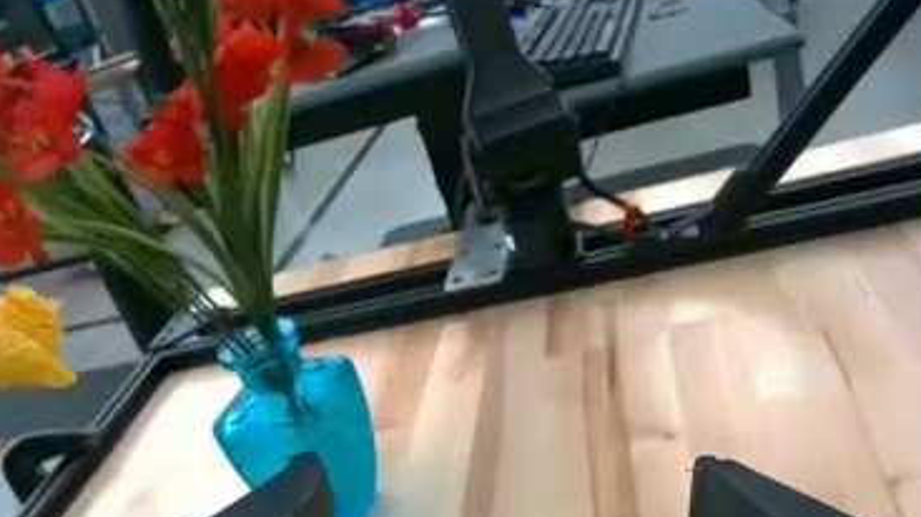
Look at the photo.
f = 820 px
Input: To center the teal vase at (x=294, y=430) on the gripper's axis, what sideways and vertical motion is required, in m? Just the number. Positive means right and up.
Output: [-0.092, -0.141]
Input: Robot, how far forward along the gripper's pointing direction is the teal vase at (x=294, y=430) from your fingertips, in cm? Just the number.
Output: 31.1
